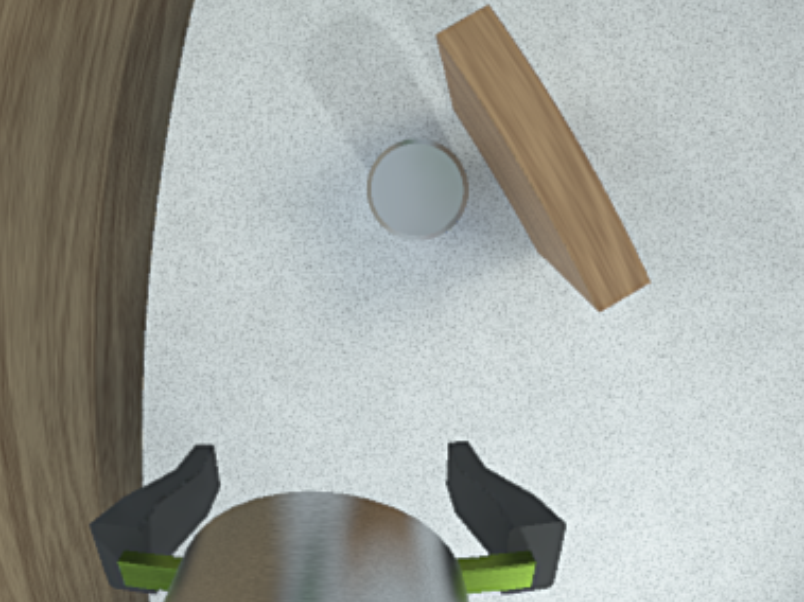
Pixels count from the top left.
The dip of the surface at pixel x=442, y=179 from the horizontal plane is 0°.
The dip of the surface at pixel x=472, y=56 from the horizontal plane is 0°.
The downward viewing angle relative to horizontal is 75°.
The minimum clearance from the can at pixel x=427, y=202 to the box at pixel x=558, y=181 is 2.1 cm.
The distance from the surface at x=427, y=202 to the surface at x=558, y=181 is 14.8 cm.
